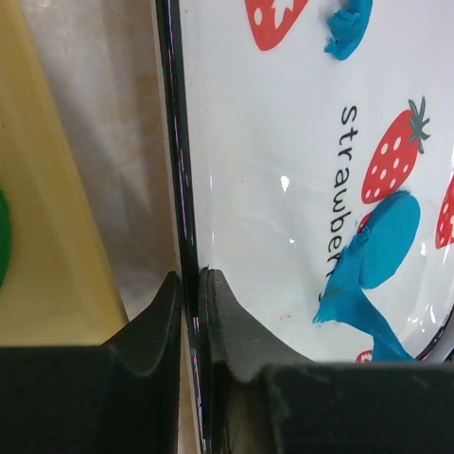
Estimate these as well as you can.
Suppose two grippers wait at opposite side edges of the image. Which one, right or left, has the longer reach to the strawberry tray at (316, 130)?
=> Left.
In normalised coordinates running from -1 at the left edge to +1 at the right edge, is the blue dough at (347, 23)'s horizontal coordinate positive or negative?
=> Positive.
